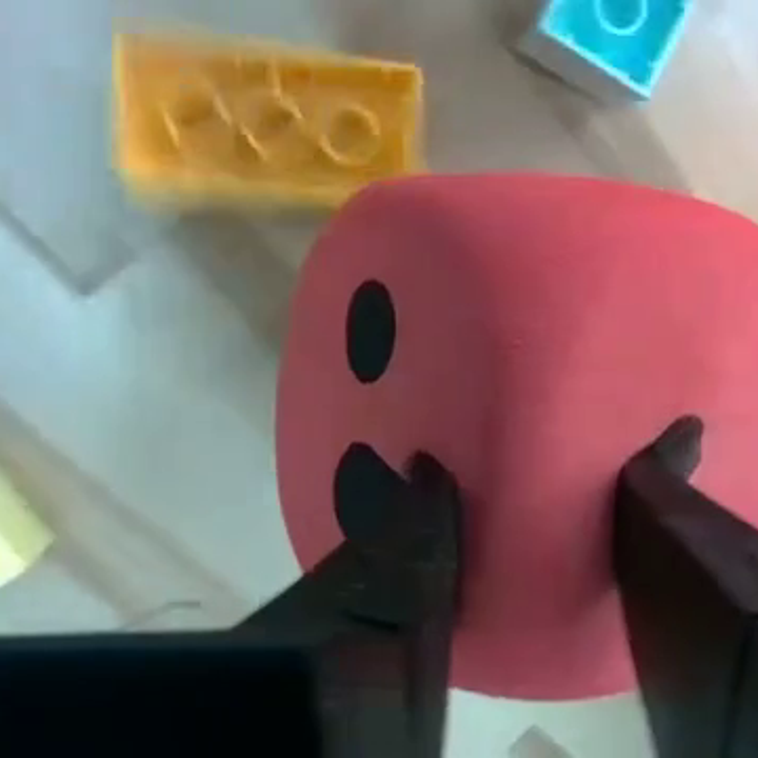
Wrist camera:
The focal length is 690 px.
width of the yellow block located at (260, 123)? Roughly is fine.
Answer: 3 centimeters
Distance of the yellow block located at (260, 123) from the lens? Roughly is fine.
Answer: 15 centimeters
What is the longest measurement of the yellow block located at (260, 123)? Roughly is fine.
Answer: 7 centimeters
